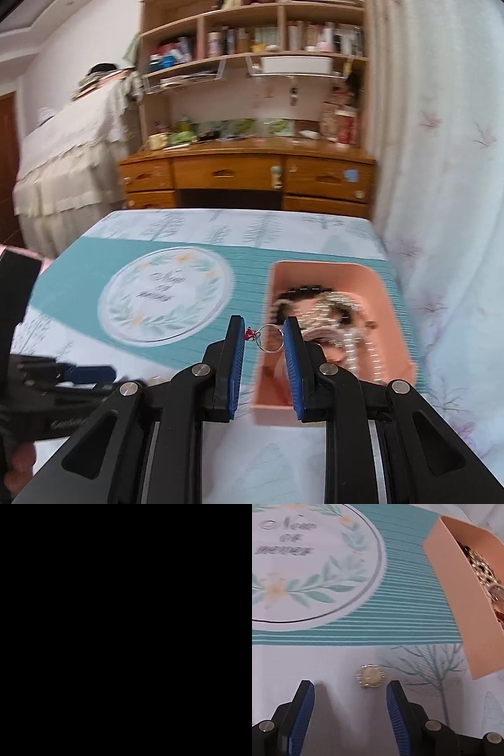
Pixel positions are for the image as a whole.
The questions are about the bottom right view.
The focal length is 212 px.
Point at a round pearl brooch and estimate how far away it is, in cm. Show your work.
Pixel: (370, 675)
Endpoints: (356, 676), (385, 676)
Apparent size = 385 - 356 = 29 px
Real size ≈ 2.1 cm
Depth = focal length × real size / apparent size = 212 × 2.1 / 29 = 15.4 cm
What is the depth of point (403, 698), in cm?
9.8
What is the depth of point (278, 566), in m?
0.171
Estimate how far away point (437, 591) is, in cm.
20.5
